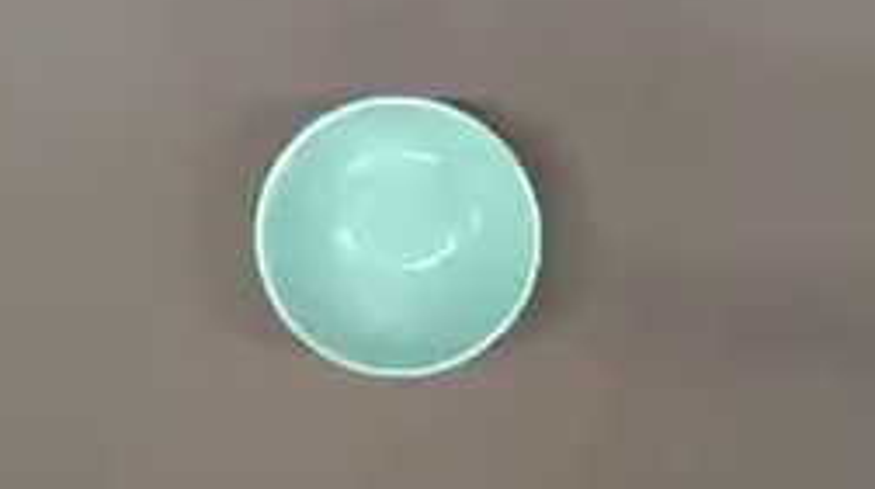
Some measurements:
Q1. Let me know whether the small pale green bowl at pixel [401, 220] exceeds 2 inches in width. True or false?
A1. True.

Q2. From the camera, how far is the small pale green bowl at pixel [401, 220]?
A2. 23.8 inches.

